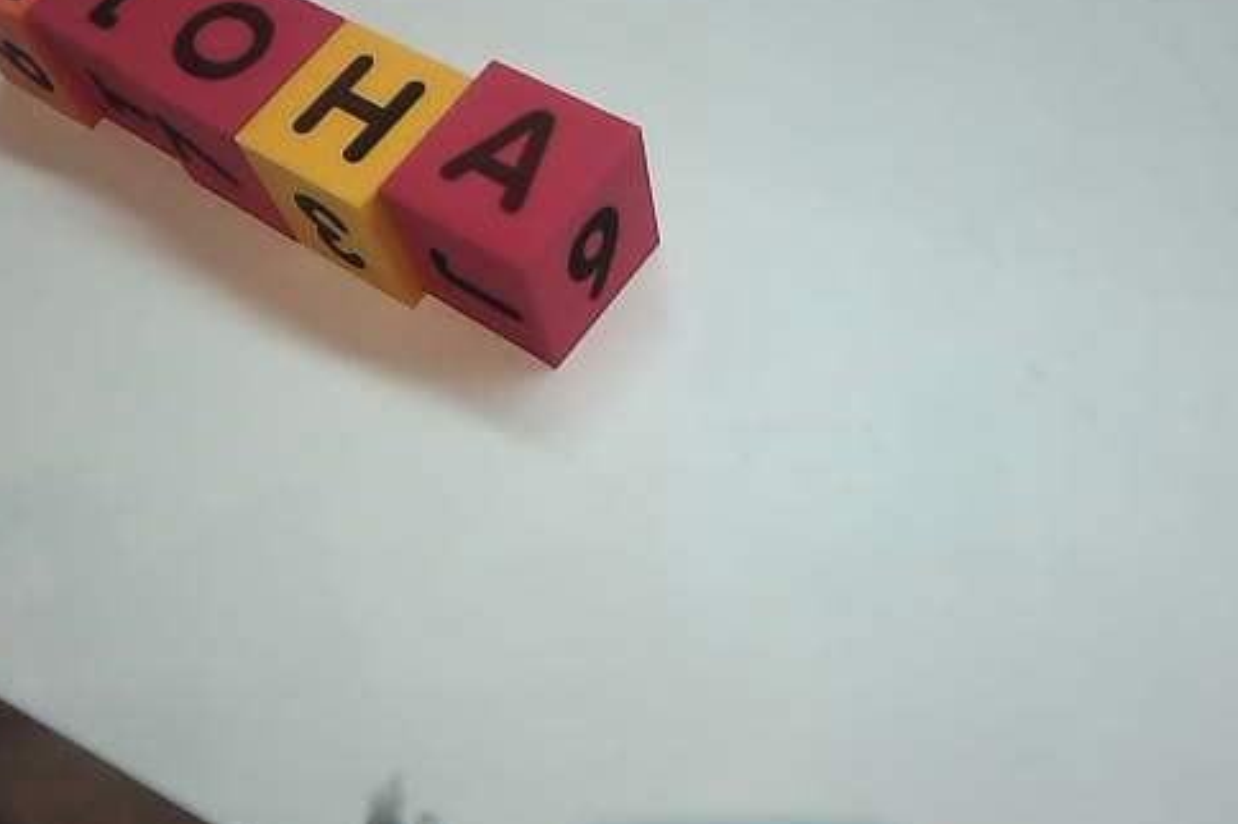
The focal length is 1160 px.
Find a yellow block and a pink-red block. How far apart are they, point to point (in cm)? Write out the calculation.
Yellow block: at (354, 111), depth ~ 31.9 cm
Pink-red block: at (177, 34), depth ~ 34.8 cm
Difference in the image plane ~ 6.4 cm
Depth difference = 34.8 - 31.9 = 2.9 cm
Straight-line distance = sqrt(difference in the image plane**2 + depth difference**2) = sqrt(6.4**2 + 2.9**2) = 7.0 cm
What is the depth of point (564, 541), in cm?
30.2
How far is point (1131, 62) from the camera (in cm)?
33.5
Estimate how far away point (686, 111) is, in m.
0.361
